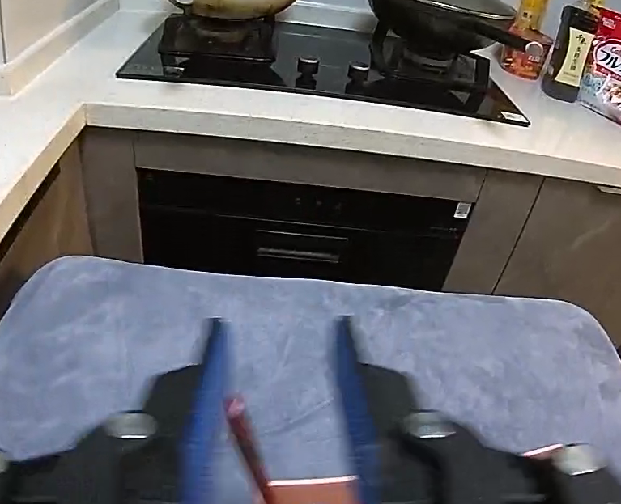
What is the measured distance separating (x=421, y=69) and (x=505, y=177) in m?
0.285

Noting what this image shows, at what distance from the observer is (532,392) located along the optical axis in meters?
0.461

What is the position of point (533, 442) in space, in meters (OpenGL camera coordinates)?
(0.209, -0.182, -0.415)

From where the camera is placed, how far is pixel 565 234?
0.872m

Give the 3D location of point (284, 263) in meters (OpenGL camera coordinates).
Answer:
(-0.046, -0.020, -0.899)

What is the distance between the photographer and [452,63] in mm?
918

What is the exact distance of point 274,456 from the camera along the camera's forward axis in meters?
0.378

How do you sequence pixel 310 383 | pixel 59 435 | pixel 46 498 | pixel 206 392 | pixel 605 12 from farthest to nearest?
pixel 605 12
pixel 310 383
pixel 59 435
pixel 206 392
pixel 46 498

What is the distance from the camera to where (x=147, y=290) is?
19.17 inches

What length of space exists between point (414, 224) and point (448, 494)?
31.50 inches

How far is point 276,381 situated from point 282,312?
0.271 ft

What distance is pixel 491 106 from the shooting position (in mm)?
855

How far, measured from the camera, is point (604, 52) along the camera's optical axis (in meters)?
0.915

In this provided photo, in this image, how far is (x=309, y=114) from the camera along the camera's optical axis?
0.728 meters

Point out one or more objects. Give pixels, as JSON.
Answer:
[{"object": "red chopstick", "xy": [257, 472]}]

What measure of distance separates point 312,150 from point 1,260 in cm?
46.6

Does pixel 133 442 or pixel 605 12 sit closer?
pixel 133 442

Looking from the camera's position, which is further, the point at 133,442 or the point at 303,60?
the point at 303,60
